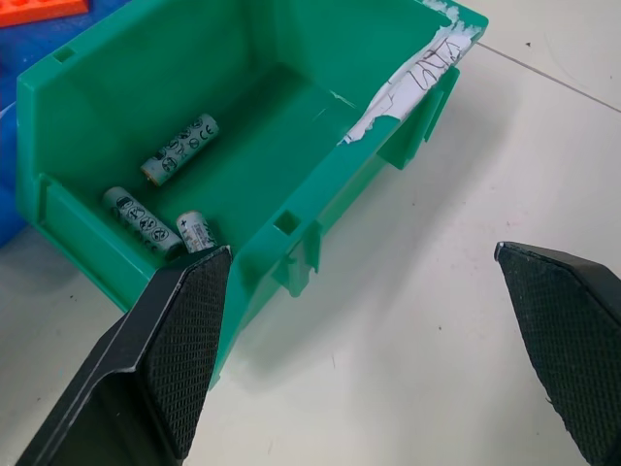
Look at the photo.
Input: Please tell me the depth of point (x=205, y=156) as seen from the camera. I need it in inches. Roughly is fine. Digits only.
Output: 9
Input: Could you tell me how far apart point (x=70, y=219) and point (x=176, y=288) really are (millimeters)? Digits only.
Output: 122
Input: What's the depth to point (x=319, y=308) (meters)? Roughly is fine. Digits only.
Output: 0.20
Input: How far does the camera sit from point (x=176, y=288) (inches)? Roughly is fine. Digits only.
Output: 3
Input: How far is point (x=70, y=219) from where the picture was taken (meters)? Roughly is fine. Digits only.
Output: 0.16
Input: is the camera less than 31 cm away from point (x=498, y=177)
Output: yes
